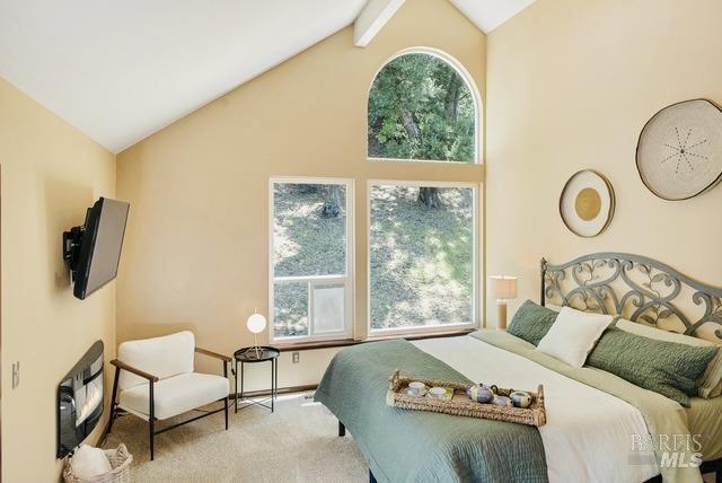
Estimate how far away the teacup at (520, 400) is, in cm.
223.0
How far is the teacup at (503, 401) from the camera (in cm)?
224.6
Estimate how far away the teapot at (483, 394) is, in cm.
230.2
